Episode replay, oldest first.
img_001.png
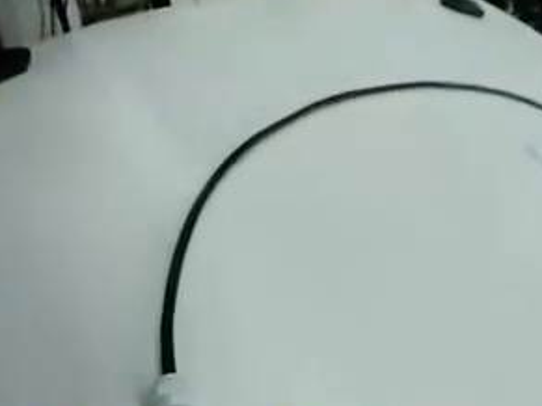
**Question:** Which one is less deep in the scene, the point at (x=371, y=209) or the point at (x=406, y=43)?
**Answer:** Should be the point at (x=371, y=209).

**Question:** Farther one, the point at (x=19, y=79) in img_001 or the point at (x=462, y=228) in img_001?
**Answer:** That's the point at (x=19, y=79) in img_001.

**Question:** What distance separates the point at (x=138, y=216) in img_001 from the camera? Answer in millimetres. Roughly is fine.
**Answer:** That's 225mm.

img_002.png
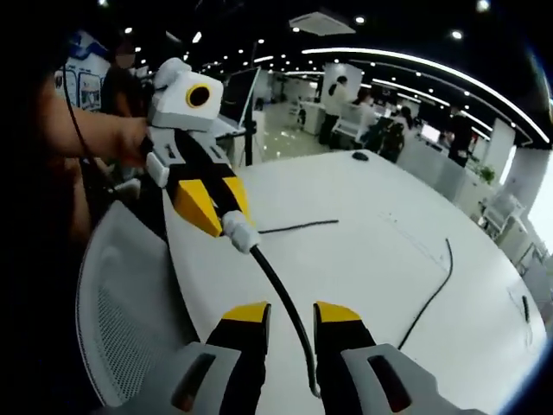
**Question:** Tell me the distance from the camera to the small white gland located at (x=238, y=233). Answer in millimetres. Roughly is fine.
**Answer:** Around 120mm.

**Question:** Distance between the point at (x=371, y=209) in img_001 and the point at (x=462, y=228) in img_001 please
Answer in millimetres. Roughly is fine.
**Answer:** roughly 68mm

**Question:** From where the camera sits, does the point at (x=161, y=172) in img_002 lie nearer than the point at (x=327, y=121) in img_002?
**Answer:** Yes.

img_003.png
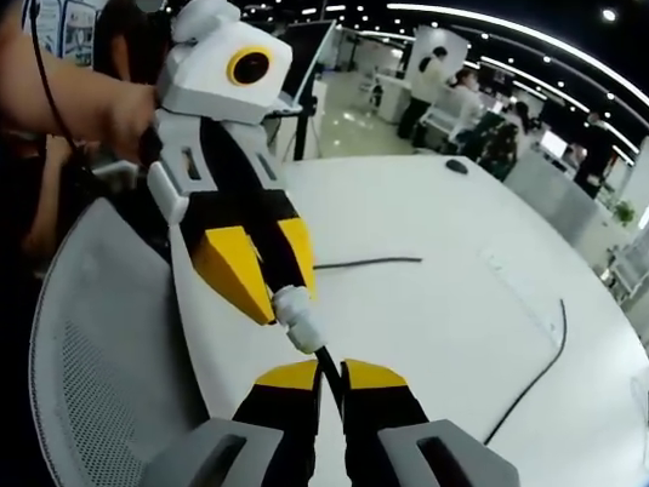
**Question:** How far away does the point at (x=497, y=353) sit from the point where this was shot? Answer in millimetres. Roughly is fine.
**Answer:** Roughly 328mm from the viewpoint.

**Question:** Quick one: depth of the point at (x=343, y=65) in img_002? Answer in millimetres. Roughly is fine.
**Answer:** 4126mm from the camera.

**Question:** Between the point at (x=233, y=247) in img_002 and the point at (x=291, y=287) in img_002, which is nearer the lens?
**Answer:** I'd say the point at (x=291, y=287) in img_002.

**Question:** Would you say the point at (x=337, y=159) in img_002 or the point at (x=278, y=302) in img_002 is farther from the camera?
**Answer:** That's the point at (x=337, y=159) in img_002.

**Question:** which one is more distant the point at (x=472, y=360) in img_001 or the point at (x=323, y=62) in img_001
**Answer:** The point at (x=323, y=62) in img_001 is further.

